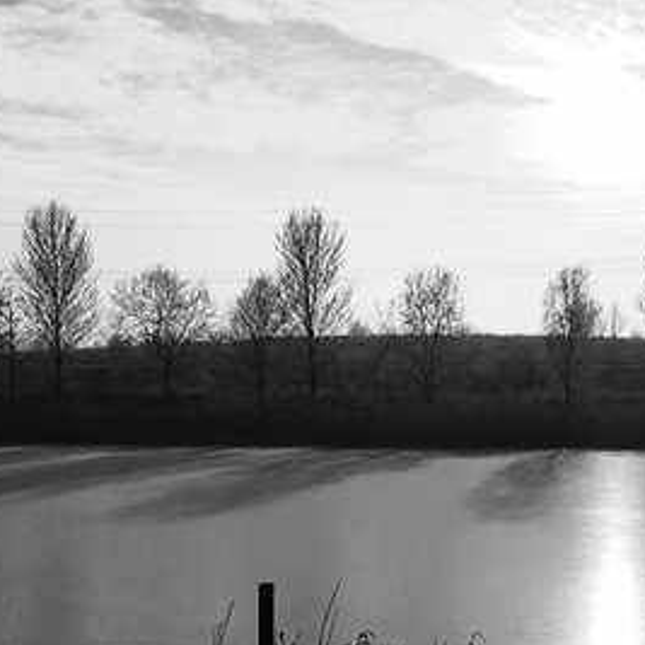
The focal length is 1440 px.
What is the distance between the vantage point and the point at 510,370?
62.9 m

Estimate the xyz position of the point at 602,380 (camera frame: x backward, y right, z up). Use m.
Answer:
(-71.12, 13.72, -2.86)

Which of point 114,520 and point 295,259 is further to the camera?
point 295,259

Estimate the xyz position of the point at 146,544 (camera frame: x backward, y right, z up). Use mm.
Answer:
(-16679, -2063, -2602)

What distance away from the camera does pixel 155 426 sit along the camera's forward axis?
42551mm

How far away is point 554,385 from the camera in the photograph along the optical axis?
56481mm

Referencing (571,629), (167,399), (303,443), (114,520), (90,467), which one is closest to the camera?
(571,629)

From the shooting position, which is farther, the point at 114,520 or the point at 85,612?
the point at 114,520

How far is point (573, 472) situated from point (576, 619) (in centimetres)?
1760

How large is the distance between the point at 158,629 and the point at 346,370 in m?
50.0

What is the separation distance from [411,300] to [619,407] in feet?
53.3

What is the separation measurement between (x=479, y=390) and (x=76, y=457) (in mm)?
24514

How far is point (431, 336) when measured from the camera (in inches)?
2139

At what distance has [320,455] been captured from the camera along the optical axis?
3561 cm

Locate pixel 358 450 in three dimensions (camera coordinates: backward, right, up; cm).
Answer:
(-3785, 95, -338)

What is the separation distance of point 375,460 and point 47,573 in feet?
64.1

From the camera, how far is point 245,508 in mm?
21132

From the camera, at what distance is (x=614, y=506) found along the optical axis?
2190 cm

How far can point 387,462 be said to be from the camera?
32.5 m

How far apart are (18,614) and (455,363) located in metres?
59.3

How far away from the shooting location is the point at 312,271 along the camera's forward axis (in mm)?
54719

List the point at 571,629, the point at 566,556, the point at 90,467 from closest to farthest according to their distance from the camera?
the point at 571,629 → the point at 566,556 → the point at 90,467

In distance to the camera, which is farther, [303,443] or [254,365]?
[254,365]
